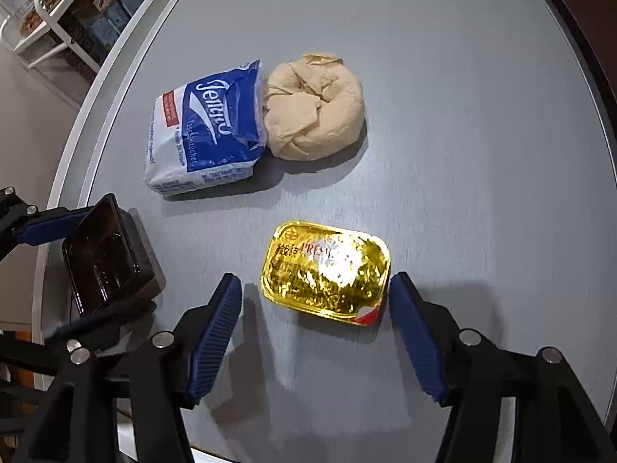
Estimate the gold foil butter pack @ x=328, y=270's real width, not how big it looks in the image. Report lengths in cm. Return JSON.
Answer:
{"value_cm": 3.4}
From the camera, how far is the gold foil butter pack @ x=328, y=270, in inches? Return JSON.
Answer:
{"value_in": 4.3}
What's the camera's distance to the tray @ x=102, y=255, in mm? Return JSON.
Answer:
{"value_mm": 133}
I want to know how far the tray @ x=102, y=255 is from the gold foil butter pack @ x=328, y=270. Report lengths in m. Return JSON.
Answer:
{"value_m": 0.125}
